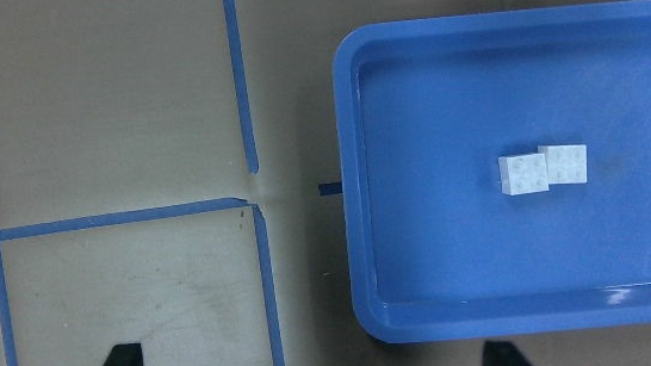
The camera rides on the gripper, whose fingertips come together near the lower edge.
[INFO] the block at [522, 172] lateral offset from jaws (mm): right by 195
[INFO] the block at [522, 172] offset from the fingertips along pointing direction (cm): 30.8
